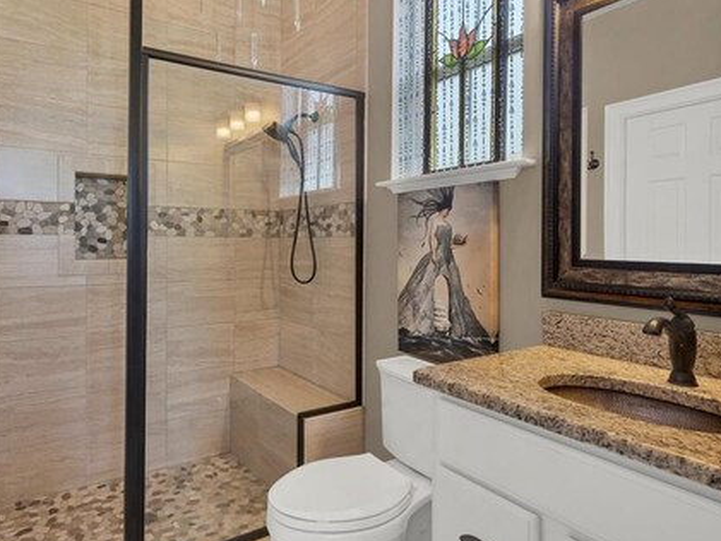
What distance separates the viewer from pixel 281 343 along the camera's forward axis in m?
2.65

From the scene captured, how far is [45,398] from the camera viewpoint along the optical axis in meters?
2.12

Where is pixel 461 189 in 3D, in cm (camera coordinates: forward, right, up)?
(182, 37, 32)

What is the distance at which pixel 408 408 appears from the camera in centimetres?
174

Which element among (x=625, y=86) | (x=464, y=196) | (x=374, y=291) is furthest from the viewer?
(x=374, y=291)

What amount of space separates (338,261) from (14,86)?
1.78 m

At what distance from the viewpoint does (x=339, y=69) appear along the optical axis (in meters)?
2.38

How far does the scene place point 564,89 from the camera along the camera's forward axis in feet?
4.89

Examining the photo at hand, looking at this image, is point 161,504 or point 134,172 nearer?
point 134,172

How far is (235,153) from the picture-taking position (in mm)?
2370

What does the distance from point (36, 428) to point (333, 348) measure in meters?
1.51

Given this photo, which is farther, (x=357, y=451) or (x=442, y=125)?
(x=357, y=451)

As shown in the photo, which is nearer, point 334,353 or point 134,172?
point 134,172

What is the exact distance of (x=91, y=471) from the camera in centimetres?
227

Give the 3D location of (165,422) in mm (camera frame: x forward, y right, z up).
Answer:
(2286, -1006, -770)

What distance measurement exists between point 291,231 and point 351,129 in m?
0.64

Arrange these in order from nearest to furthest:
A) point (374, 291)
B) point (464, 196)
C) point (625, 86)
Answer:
point (625, 86)
point (464, 196)
point (374, 291)

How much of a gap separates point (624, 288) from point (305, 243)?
1.52 m

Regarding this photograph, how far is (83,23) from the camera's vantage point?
2095 millimetres

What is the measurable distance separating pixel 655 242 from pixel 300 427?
59.1 inches

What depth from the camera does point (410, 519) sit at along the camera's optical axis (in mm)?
1571

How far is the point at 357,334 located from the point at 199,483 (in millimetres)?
1081

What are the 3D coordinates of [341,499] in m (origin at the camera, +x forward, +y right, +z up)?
(1.47, -0.07, -0.69)
